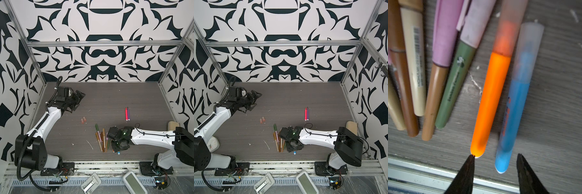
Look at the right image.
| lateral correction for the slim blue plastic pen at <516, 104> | Right |
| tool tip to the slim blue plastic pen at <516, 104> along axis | 0.5 inches |
